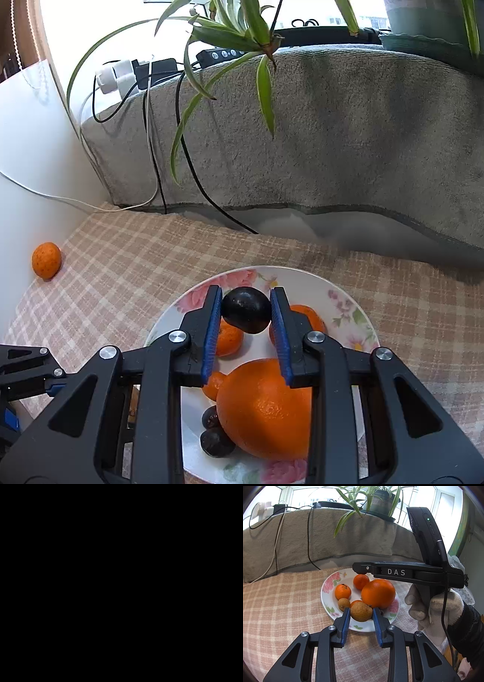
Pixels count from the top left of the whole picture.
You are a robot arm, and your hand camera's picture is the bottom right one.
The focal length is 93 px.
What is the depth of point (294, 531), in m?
0.17
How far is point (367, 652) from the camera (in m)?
0.14
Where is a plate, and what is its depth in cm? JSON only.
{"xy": [327, 597], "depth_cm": 17.8}
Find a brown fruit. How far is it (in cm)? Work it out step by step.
Position in the image: (361, 612)
Edge pixels: (351, 607), (371, 617)
Size in pixels = √((371 - 351)² + (617 - 607)²) = 22 px
Physical size ≈ 2.8 cm
Depth = focal length · physical size / size in pixels = 93 · 2.8 / 22 = 11.8 cm
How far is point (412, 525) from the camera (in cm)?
10.7
